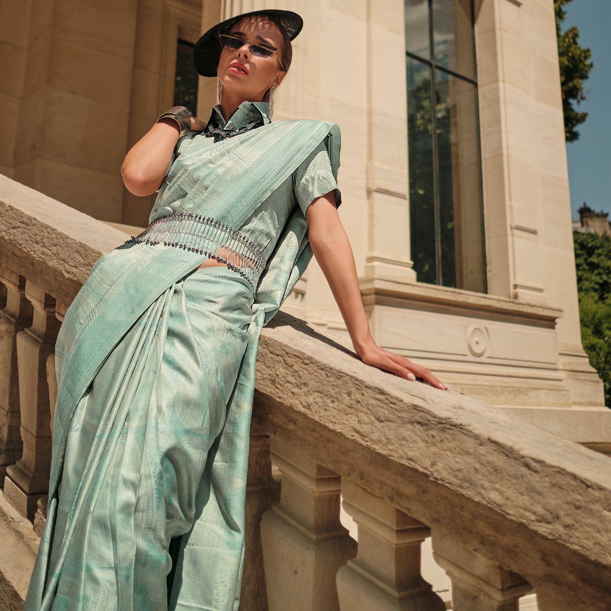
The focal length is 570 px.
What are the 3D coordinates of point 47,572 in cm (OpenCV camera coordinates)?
(-66, 68, 146)

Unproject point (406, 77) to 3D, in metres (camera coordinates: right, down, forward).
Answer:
(1.29, -2.94, 7.36)

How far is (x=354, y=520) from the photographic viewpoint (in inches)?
61.4

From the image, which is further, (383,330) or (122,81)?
(122,81)

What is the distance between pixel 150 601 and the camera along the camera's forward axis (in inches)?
53.4

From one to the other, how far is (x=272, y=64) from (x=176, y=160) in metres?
0.55

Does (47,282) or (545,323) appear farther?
(545,323)

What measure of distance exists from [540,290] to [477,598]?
725 cm

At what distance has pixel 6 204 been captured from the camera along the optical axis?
2529mm

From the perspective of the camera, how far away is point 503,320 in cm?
712

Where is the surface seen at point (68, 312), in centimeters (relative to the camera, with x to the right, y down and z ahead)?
(-71, 2, 171)

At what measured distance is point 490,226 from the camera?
802 centimetres

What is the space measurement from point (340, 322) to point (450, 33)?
16.3 ft

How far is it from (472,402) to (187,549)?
835mm

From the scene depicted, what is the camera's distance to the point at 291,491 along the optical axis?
5.60ft

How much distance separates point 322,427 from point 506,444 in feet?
1.64

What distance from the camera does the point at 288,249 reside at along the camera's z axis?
193 centimetres

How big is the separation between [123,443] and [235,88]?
4.33 ft

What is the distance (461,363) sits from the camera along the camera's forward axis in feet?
21.6

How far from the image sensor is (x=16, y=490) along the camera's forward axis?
237 centimetres

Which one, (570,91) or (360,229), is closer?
(360,229)

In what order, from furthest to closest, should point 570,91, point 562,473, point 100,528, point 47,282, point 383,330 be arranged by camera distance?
point 570,91 → point 383,330 → point 47,282 → point 100,528 → point 562,473

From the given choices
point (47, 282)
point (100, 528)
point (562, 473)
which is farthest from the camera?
point (47, 282)
